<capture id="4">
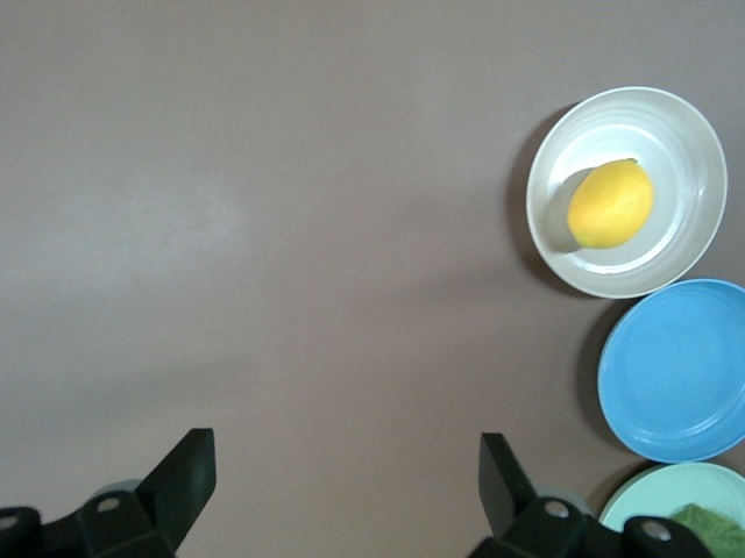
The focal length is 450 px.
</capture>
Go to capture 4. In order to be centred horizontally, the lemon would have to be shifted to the left.
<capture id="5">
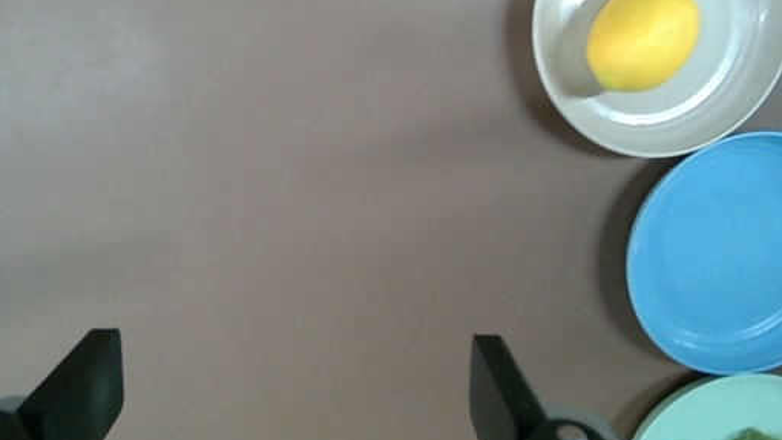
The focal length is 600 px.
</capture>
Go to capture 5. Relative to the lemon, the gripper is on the left.
